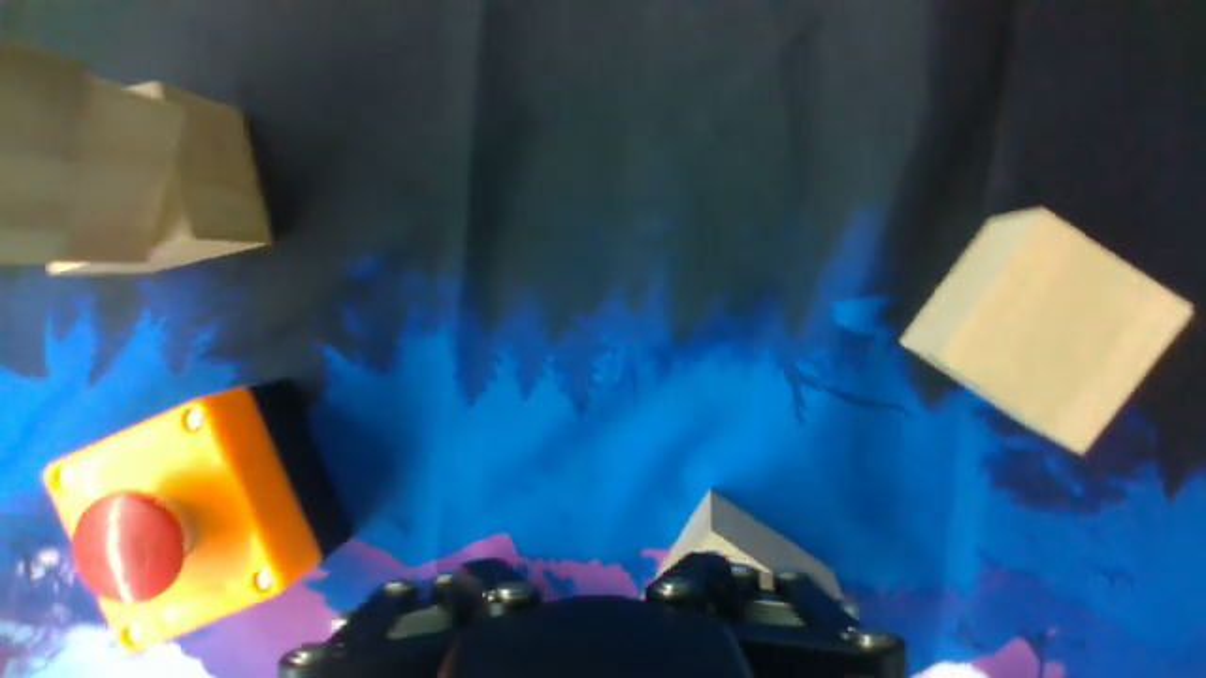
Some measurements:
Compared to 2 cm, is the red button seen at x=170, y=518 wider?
yes
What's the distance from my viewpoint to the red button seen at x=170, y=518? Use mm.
The red button seen at x=170, y=518 sits about 293 mm away.
